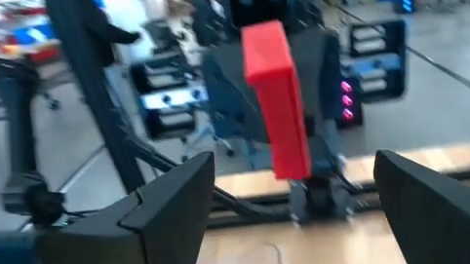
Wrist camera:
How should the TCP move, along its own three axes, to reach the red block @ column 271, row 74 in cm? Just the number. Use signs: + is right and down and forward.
(-1.0, -2.8, 1.5)

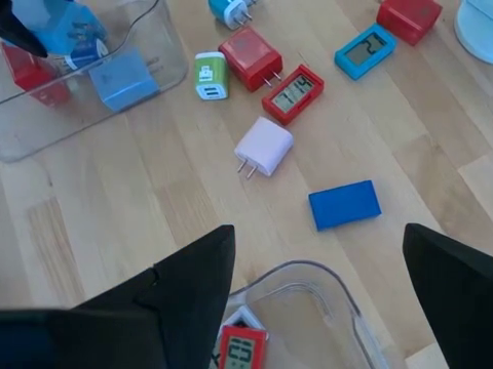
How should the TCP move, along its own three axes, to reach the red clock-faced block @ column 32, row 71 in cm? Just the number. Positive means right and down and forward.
(-27.7, -4.4, 26.0)

